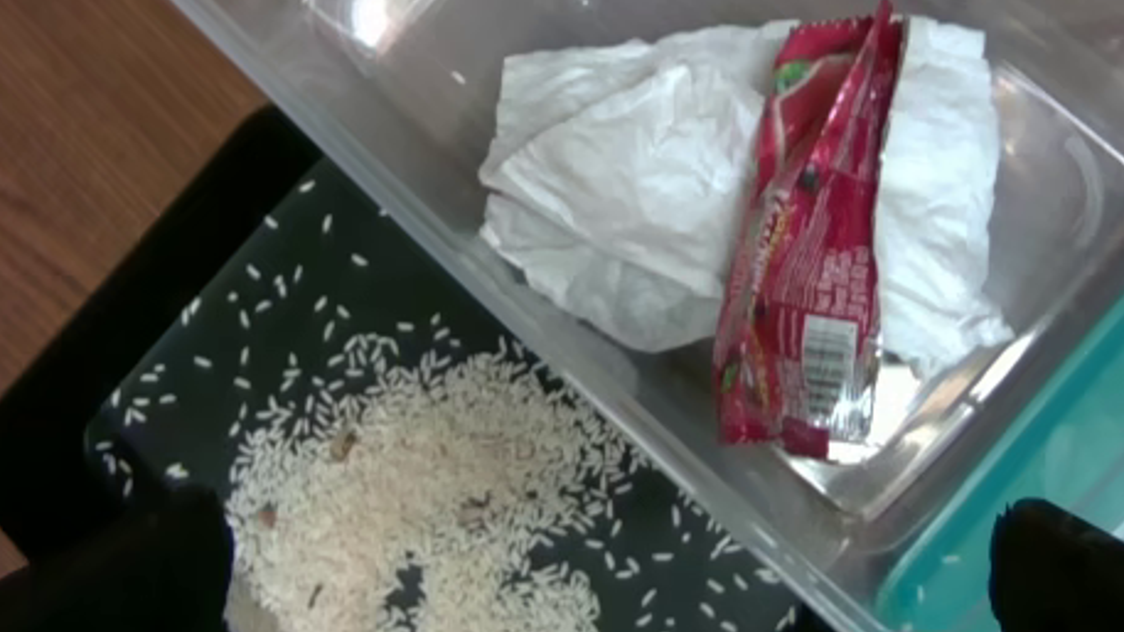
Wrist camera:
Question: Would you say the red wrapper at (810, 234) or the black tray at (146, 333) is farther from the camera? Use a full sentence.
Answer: Of the two, the red wrapper at (810, 234) and the black tray at (146, 333), the farther is the black tray.

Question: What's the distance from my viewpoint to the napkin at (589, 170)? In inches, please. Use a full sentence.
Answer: In camera coordinates, the napkin at (589, 170) has a depth of 9.3 inches.

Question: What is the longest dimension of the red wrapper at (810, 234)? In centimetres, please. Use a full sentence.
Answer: A ruler laid along the red wrapper at (810, 234) would read about 13.1 centimetres.

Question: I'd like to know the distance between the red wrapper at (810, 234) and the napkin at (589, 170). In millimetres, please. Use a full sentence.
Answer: A string stretched from the red wrapper at (810, 234) to the napkin at (589, 170) would measure 68 millimetres.

